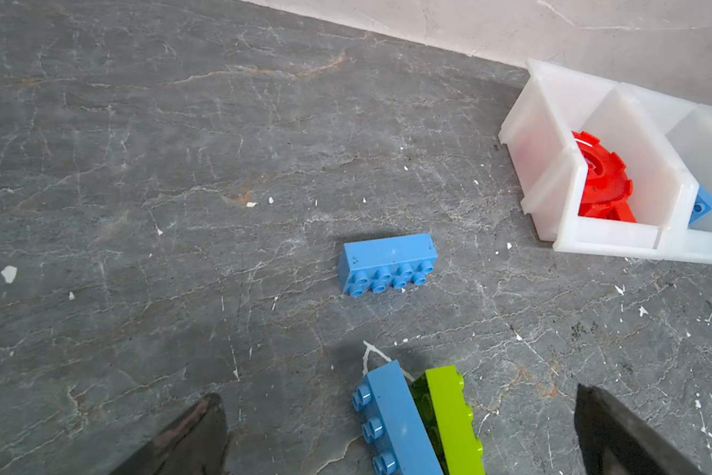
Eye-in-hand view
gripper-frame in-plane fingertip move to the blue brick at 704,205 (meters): 0.294 to the right and 0.063 down
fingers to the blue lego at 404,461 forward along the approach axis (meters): 0.045
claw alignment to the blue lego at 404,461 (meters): 0.000 to the right and 0.093 down
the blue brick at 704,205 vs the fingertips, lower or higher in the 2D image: higher
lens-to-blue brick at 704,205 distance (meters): 0.350
